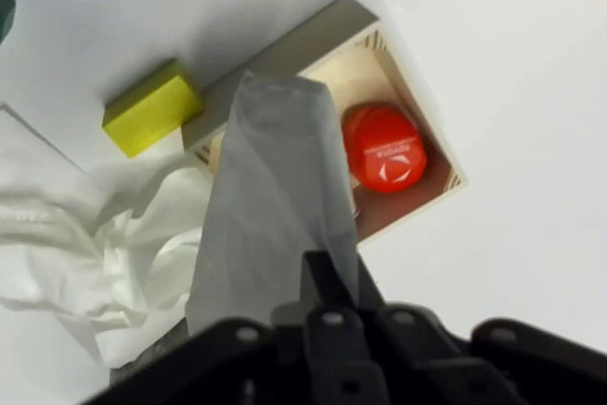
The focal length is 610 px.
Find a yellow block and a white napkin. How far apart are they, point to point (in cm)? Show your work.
Yellow block: pixel (159, 103), depth: about 38.0 cm
White napkin: pixel (78, 252), depth: about 39.8 cm
Difference in the image plane: about 10.8 cm
Depth difference = 39.8 - 38.0 = 1.8 cm
Total distance = sqrt(difference in the image plane^2 + depth difference^2) = sqrt(10.8^2 + 1.8^2) = 10.9 cm
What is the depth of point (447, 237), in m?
0.500
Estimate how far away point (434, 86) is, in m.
0.424
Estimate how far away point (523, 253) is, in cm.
51.8
